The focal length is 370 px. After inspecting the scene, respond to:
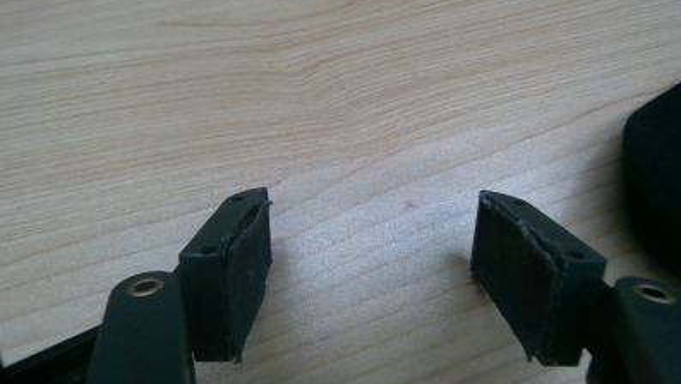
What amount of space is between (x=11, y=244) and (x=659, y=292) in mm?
158

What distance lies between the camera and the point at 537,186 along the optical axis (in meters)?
0.121

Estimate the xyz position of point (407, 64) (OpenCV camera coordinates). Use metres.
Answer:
(0.027, -0.051, 0.150)

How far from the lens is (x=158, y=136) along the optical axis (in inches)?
5.13

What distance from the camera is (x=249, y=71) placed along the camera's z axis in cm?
14.7

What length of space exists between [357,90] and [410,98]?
2.0 cm

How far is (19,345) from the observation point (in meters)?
0.095

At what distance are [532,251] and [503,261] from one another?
0.40 inches

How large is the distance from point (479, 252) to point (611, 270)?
45 mm

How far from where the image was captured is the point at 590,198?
0.392 feet

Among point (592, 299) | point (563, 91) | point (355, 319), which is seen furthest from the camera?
point (563, 91)

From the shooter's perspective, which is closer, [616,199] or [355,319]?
[355,319]

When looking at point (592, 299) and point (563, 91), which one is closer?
point (592, 299)

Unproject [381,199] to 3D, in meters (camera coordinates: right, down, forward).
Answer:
(0.013, 0.002, 0.118)

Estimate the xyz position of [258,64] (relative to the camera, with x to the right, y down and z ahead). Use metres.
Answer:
(-0.033, -0.051, 0.150)

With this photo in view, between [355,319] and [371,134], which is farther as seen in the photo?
[371,134]

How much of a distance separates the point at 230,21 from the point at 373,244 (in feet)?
0.394

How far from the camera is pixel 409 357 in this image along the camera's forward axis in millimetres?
94

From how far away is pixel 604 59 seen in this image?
6.03 inches

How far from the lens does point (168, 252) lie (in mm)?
108

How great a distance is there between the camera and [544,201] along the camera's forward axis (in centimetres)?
11.8

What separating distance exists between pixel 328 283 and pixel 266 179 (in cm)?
4.0

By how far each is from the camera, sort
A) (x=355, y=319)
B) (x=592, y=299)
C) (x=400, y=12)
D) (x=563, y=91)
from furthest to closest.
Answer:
(x=400, y=12)
(x=563, y=91)
(x=355, y=319)
(x=592, y=299)
